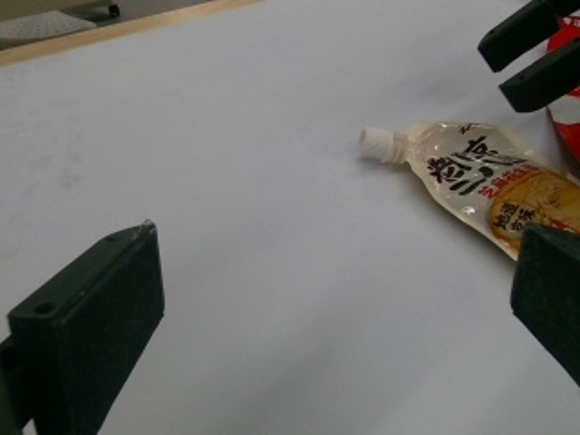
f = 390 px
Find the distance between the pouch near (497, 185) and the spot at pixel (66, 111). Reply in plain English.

Straight-line distance, the pouch near (497, 185) to the spot at pixel (66, 111): 293 millimeters.

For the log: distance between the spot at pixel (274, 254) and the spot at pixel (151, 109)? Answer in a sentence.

The distance separating the spot at pixel (274, 254) and the spot at pixel (151, 109) is roughly 162 millimeters.

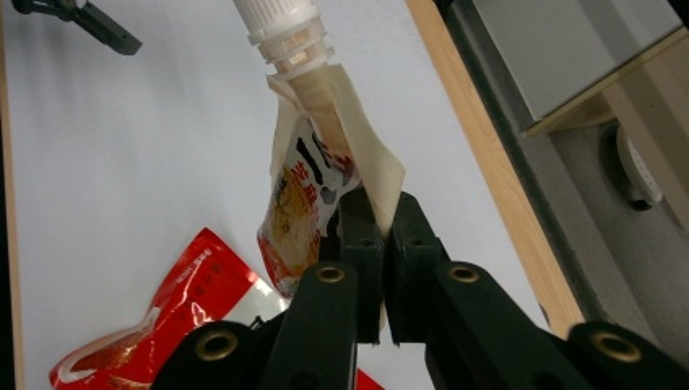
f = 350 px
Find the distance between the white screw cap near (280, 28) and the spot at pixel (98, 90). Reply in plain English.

Straight-line distance, the white screw cap near (280, 28) to the spot at pixel (98, 90): 346 millimeters.

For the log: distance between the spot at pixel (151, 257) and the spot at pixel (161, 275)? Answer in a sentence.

The distance separating the spot at pixel (151, 257) and the spot at pixel (161, 275) is roughly 18 millimeters.

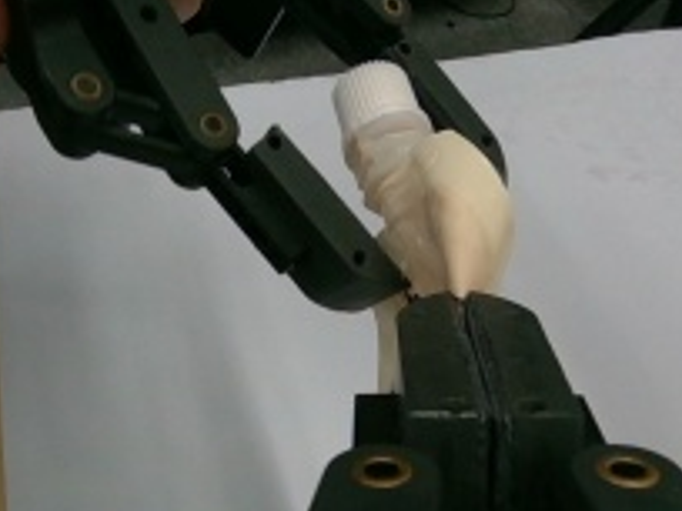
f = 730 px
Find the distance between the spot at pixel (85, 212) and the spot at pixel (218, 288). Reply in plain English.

Straight-line distance, the spot at pixel (85, 212) to the spot at pixel (218, 288): 88 millimeters.

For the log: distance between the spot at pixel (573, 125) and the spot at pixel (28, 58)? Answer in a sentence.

The distance separating the spot at pixel (573, 125) and the spot at pixel (28, 58) is roughly 363 millimeters.

